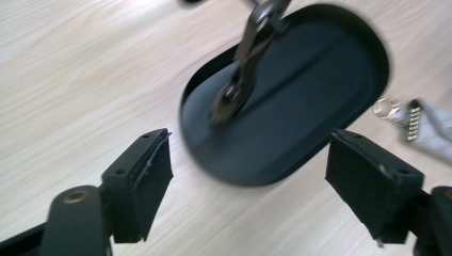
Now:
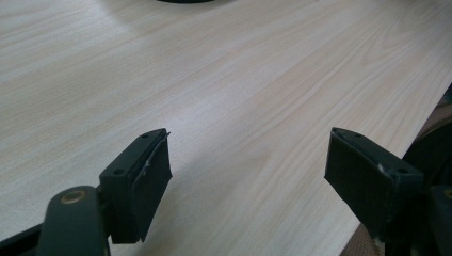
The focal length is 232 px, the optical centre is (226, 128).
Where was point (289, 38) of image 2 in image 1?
[331, 208]
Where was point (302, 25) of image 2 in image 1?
hidden
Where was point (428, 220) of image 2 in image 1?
on the gripper
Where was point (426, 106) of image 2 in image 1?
out of view
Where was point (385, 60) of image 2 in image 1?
hidden
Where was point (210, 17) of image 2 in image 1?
[273, 196]
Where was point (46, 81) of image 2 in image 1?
out of view
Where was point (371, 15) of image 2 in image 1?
hidden
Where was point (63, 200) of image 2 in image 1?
on the gripper
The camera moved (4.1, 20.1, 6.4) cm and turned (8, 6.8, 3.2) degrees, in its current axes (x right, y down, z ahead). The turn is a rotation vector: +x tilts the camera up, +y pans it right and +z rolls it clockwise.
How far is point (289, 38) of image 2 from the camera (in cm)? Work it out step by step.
Match in image 1: (331, 208)
Lens distortion: small
Without the rotation = (331, 208) rotated by (-8, -6.8, -3.2) degrees = (309, 236)
Shift in y = 236 - 38 = 198 px
Pixels from centre = 236 - 128 = 108 px
Depth = (focal length * move down - pixels from centre * move ahead) / shift = (232 * 20.1 - 108 * 6.4) / 198 = (4663.2 - 691.2) / 198 = 3972 / 198 = 20.1 cm
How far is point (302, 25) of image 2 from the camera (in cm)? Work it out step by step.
Match in image 1: hidden, so can't triangulate
Depth: about 21.2 cm
